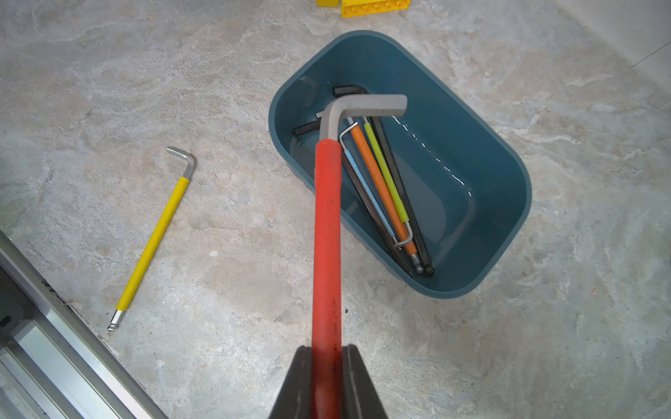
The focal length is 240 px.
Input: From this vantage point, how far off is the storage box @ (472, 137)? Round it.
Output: Approximately 25 centimetres
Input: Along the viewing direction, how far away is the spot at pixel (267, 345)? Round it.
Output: Approximately 25 centimetres
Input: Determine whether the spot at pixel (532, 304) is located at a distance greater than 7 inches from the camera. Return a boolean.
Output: True
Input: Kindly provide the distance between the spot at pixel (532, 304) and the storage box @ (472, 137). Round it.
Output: Approximately 20 centimetres
